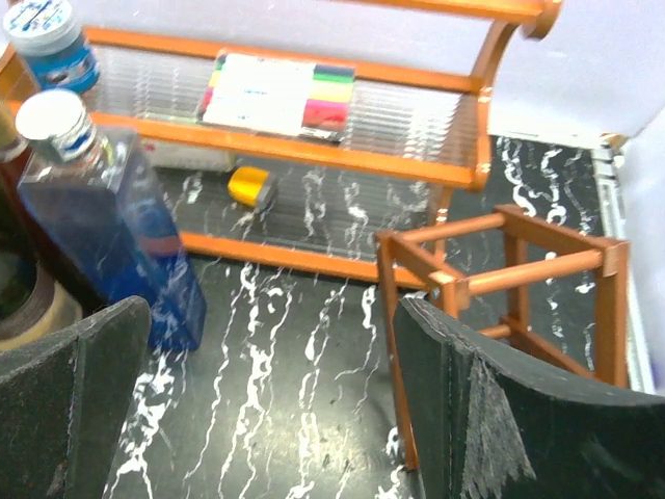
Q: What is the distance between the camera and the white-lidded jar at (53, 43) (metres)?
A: About 0.389 m
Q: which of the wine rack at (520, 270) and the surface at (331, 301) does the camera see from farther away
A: The surface at (331, 301)
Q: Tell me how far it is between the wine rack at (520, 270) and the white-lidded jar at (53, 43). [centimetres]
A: About 43.3 cm
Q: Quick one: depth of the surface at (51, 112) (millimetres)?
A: About 221 mm
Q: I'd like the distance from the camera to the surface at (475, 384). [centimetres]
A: About 8.9 cm
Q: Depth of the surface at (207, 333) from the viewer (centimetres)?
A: About 48.5 cm
